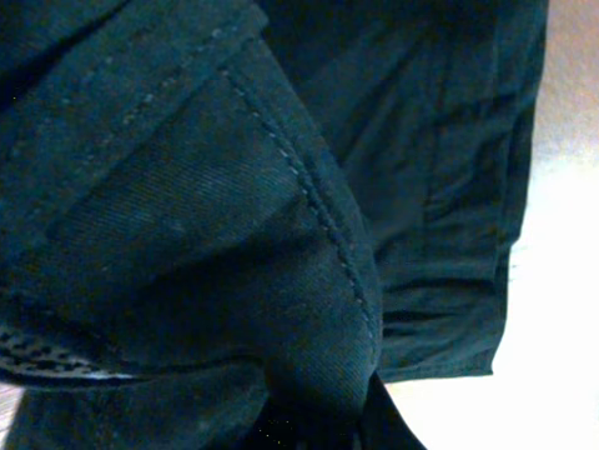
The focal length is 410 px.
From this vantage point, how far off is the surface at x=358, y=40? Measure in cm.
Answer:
Approx. 22.8 cm.
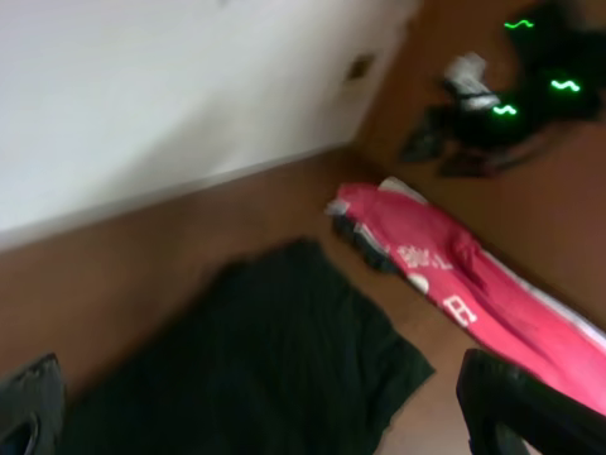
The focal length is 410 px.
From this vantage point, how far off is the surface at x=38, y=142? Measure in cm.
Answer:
Approx. 45.7 cm.
